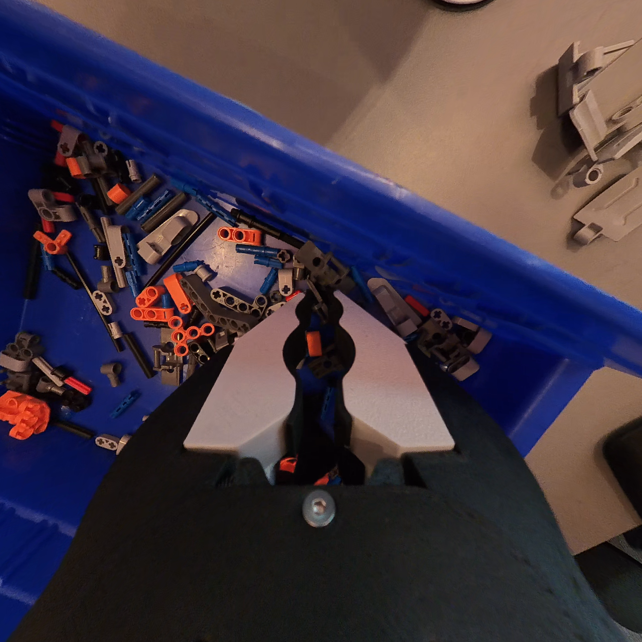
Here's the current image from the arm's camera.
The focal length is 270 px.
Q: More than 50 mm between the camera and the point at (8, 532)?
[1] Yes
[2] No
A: 1
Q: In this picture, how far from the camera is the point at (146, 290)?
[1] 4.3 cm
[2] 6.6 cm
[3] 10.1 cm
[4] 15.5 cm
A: 4
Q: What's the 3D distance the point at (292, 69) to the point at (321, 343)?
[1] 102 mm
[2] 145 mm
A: 2
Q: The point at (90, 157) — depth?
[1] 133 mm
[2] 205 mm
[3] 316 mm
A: 1
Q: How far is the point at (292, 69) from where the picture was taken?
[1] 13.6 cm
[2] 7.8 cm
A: 1
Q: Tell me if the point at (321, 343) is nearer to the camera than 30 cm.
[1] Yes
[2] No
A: 1
